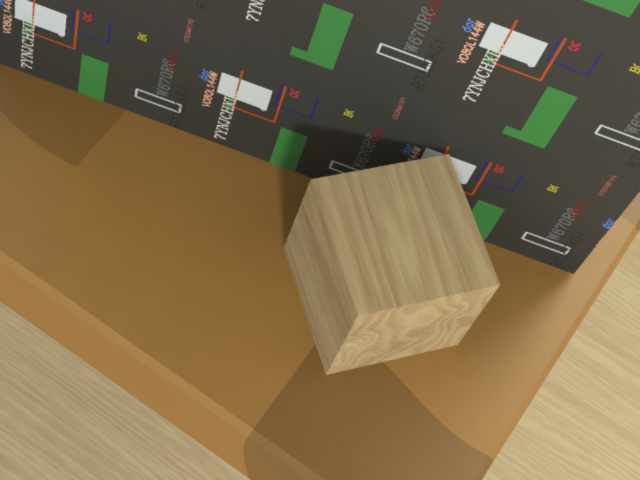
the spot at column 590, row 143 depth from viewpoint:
39.2 centimeters
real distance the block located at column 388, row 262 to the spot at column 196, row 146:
8.2 centimeters
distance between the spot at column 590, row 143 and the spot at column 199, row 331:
11.8 centimeters
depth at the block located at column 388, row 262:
39.2 centimeters
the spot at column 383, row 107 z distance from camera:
40.5 centimeters
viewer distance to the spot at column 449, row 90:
39.1 centimeters
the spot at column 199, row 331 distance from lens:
41.7 centimeters
